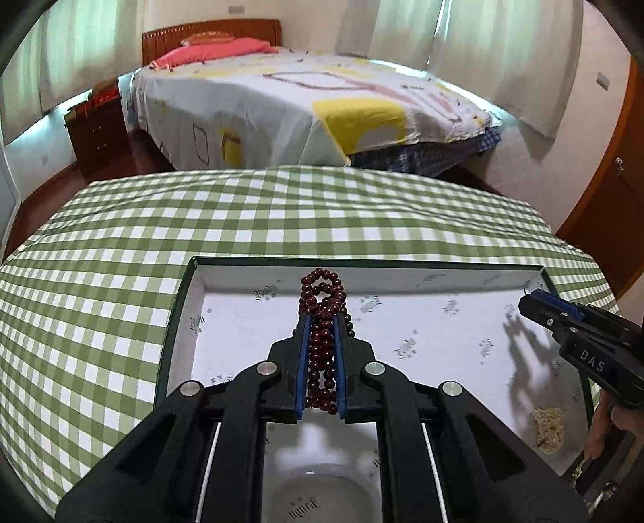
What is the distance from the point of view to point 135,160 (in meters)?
1.242

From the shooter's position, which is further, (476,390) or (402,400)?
(476,390)

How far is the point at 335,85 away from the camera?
0.421 metres

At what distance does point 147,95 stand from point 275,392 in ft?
4.755

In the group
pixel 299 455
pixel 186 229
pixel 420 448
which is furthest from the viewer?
pixel 186 229

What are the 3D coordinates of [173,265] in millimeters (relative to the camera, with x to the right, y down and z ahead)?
(-127, 5, 184)

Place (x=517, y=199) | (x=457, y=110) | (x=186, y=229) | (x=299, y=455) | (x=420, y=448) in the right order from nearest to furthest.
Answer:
(x=420, y=448) → (x=299, y=455) → (x=186, y=229) → (x=457, y=110) → (x=517, y=199)

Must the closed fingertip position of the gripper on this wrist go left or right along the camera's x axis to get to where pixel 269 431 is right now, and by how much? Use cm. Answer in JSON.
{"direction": "left", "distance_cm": 3.1}

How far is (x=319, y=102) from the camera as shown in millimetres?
307

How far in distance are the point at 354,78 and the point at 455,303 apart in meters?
0.673

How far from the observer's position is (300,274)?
6.50 inches

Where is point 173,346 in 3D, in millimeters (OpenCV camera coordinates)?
(-84, 49, 116)

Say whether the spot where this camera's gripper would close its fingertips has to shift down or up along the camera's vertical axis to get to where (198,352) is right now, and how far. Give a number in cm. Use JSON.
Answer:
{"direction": "down", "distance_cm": 2.7}

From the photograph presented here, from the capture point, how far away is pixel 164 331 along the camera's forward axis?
0.482ft

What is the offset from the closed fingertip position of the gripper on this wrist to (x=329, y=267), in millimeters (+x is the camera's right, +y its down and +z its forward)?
(5, -29, 33)

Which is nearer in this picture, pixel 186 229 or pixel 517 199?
pixel 186 229

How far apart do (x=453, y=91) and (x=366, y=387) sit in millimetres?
1538

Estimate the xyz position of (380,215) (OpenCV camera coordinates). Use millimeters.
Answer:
(58, -44, 240)

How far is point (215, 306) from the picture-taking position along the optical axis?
0.540 feet

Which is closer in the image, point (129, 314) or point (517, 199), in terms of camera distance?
point (129, 314)

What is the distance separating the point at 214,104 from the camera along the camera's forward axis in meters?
0.426

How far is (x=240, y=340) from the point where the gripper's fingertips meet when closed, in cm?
6.1

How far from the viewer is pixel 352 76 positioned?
0.581 metres

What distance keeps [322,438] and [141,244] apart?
22.3 cm

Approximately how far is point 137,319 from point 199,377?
0.238ft

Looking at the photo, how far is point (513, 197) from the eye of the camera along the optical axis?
1.236 metres

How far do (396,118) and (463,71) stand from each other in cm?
125.6
